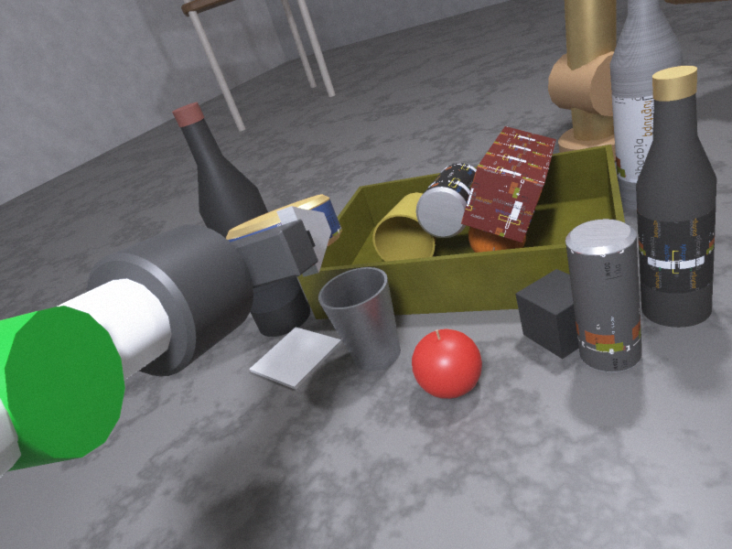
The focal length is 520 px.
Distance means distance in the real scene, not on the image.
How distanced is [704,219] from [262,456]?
1.493 ft

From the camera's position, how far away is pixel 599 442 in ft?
1.358

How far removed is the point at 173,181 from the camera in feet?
5.341

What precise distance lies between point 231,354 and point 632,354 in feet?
1.558

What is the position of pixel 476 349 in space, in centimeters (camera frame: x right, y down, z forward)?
(10.3, 7.0, 48.5)

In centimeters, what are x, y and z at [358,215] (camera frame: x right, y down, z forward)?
(-1.2, -9.5, 82.8)

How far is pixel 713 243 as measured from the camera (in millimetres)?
454

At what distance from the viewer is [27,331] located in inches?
7.33

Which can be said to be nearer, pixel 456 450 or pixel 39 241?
pixel 456 450

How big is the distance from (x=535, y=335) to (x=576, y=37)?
49.9 cm

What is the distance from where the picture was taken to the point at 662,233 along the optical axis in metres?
0.449

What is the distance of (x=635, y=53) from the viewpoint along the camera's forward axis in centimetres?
58.9

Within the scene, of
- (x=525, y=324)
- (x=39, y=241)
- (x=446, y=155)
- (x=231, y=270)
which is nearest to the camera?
(x=231, y=270)

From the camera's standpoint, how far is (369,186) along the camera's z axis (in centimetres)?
84.7

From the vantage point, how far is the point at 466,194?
24.84 inches

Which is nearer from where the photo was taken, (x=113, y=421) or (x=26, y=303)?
(x=113, y=421)

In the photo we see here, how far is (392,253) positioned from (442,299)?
15.2 centimetres

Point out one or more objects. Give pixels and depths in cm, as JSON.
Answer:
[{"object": "tile", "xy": [296, 357], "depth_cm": 62.8}, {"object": "bottle", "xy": [235, 208], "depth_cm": 60.0}, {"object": "cup", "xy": [403, 233], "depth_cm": 77.4}, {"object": "can", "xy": [606, 294], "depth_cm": 42.2}]
